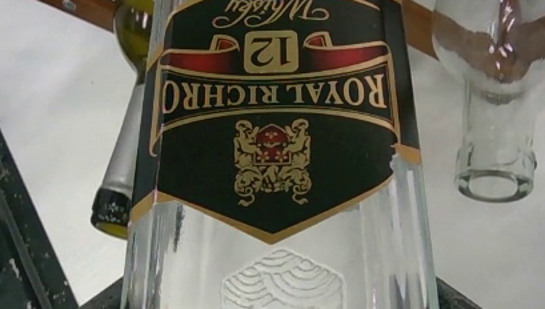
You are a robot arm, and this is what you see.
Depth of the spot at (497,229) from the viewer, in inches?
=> I'd say 11.1 in.
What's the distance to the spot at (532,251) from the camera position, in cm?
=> Depth: 27.2 cm.
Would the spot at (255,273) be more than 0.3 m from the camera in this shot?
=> No.
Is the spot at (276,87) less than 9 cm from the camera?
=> No.
